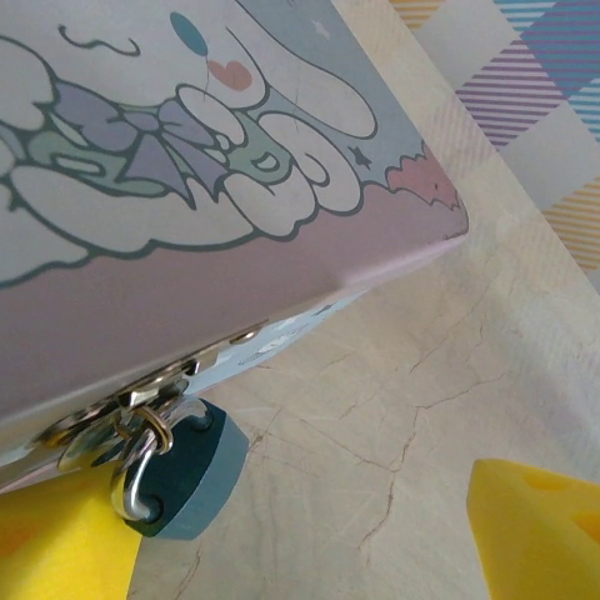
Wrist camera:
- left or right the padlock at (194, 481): Left
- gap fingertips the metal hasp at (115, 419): 1.6 inches
